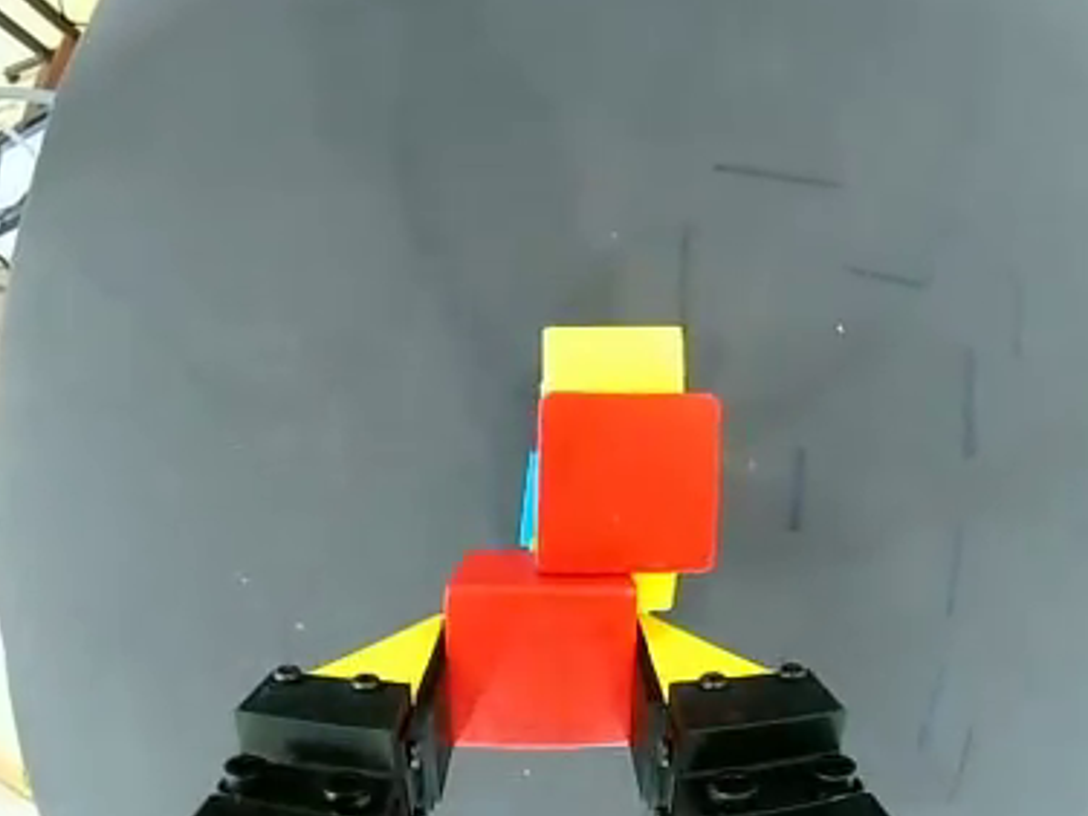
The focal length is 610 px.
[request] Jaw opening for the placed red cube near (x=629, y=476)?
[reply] 3.0cm
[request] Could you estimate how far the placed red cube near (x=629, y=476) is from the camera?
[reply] 9.7cm
